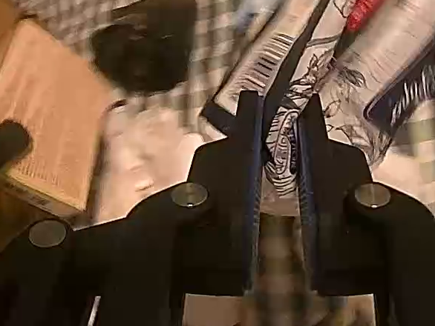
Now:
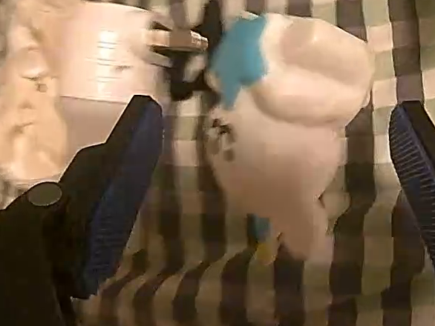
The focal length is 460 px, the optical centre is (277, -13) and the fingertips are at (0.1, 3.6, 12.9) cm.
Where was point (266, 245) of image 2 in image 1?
[343, 311]
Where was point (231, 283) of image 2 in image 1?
out of view
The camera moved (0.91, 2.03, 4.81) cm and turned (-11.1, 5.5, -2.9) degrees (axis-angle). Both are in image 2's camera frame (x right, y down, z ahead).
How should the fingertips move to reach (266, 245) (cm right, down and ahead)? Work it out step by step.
Match in image 1: (343, 311)
Lens distortion: too large to triangulate
Estimated depth ≈ 13.5 cm
Right of the camera ≈ -0.4 cm
Down from the camera ≈ 8.6 cm
Offset = (right, down, depth) - fingertips = (-0.4, 8.6, 13.5) - (0.1, 3.6, 12.9) = (-0.5, 5.0, 0.6) cm
Between the fingers? no
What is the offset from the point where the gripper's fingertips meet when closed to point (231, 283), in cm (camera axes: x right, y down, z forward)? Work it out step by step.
Match in image 1: out of view, so can't triangulate
Estimated depth ≈ 12.6 cm
Right of the camera ≈ -1.5 cm
Down from the camera ≈ 9.6 cm
Offset = (right, down, depth) - fingertips = (-1.5, 9.6, 12.6) - (0.1, 3.6, 12.9) = (-1.6, 6.0, -0.3) cm
Between the fingers? no
